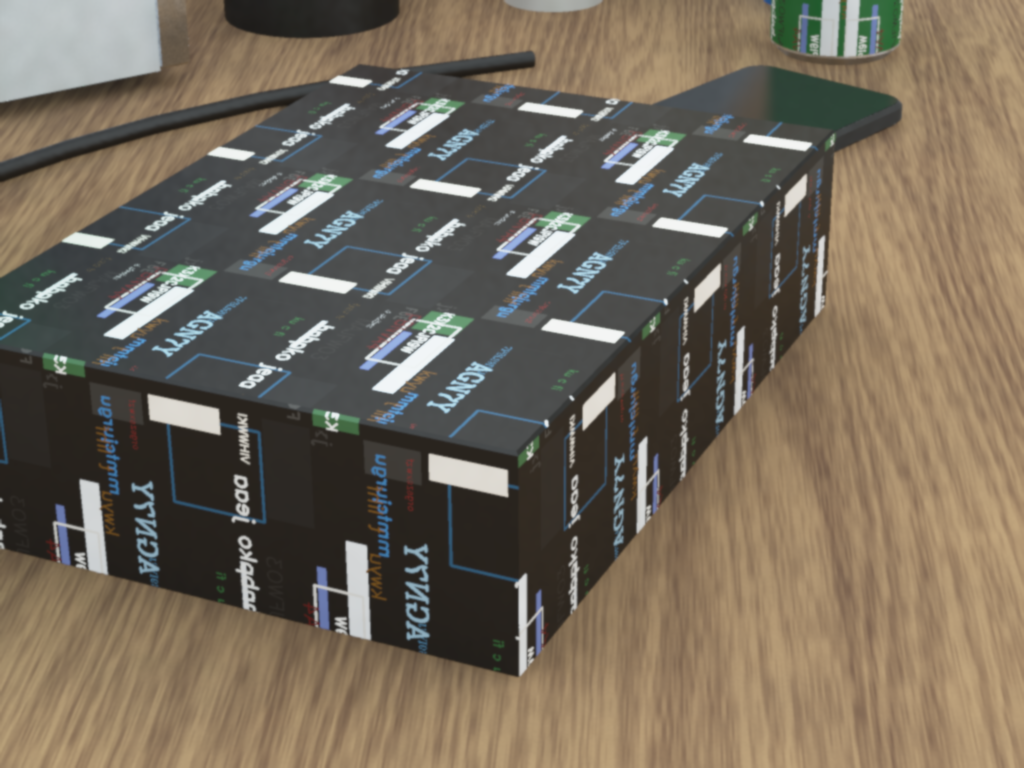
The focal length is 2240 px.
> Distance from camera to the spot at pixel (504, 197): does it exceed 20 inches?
yes
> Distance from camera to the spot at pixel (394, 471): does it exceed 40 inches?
no
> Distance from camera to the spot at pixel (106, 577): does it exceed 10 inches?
yes
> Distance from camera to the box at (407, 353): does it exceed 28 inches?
no
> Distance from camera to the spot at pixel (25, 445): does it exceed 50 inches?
no
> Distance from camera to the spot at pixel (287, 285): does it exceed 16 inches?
yes
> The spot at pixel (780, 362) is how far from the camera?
25.6 inches
